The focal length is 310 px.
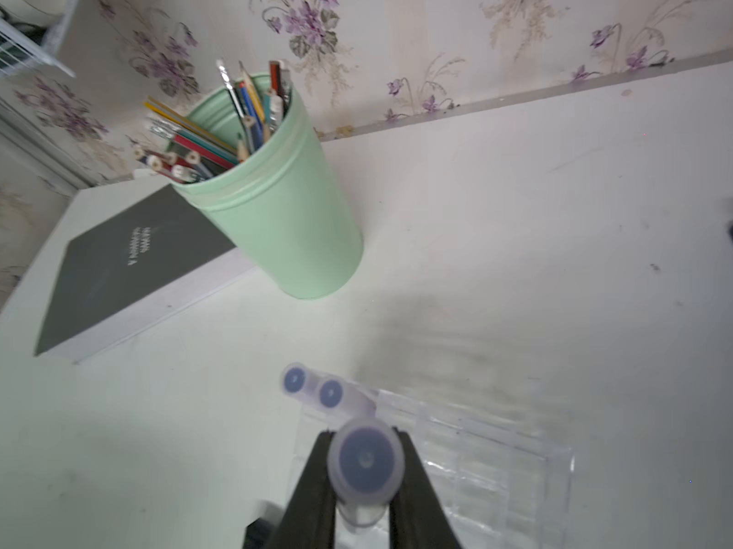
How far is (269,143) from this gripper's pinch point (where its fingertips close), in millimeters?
161

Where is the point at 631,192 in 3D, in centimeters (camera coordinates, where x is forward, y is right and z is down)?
(27.8, 23.3, -6.7)

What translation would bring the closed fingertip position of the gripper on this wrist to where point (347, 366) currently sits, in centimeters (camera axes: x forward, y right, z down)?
(17.6, -1.4, 2.5)

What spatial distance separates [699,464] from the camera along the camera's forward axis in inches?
7.40

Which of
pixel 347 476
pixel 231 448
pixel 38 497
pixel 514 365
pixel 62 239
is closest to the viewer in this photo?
pixel 347 476

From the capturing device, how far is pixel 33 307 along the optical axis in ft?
1.428

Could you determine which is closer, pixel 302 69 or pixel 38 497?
pixel 38 497

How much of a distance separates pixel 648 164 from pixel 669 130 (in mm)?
45

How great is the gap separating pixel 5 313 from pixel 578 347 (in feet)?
2.390

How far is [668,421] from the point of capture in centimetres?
20.1

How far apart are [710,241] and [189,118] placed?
411mm

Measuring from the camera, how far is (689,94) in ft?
1.016

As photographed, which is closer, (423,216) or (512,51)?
(423,216)

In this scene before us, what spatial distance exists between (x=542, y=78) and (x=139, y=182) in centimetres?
63.1

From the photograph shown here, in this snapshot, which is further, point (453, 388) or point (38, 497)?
point (38, 497)

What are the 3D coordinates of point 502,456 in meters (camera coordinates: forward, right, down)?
(0.213, 0.092, 0.115)

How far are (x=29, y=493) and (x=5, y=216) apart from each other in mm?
449

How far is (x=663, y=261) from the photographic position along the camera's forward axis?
0.803 feet

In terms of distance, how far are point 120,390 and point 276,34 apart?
424mm

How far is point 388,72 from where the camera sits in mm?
397

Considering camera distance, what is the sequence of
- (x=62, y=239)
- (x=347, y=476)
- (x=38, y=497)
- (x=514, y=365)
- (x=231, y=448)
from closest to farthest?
(x=347, y=476) < (x=514, y=365) < (x=231, y=448) < (x=38, y=497) < (x=62, y=239)

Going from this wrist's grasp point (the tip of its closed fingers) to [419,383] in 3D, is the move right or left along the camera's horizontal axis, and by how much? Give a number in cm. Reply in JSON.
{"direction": "right", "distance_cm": 4.5}

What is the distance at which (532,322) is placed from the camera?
9.80 inches

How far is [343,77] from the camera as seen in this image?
16.00 inches

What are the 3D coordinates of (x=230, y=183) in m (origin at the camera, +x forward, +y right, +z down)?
(0.185, -0.083, -0.052)

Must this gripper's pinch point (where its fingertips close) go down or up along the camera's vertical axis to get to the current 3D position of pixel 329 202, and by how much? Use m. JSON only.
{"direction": "up", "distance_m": 0.105}

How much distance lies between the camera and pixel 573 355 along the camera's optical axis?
231 millimetres
